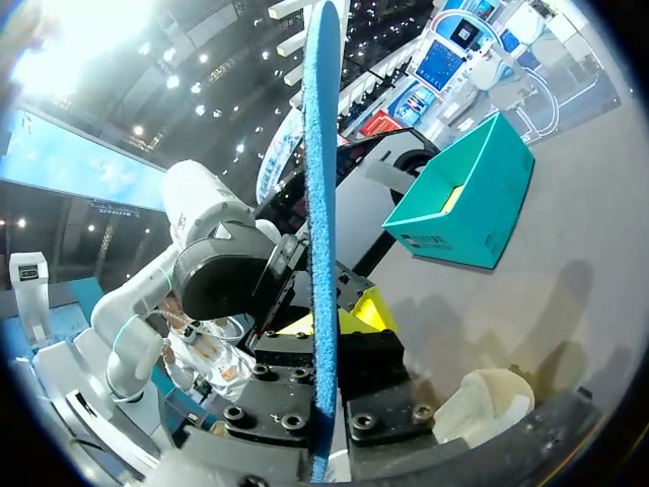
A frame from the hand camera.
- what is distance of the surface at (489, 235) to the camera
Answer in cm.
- About 28.3 centimeters.
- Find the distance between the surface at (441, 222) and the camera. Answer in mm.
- It's roughly 317 millimeters from the lens.
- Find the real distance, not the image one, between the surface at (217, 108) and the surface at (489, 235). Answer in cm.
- Best guess: 625.7 centimeters.
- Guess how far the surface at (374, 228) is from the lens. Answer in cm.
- Approximately 262.6 centimeters.
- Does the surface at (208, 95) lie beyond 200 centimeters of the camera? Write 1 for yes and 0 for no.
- 1
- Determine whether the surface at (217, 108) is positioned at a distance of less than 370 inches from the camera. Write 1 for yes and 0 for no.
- 1
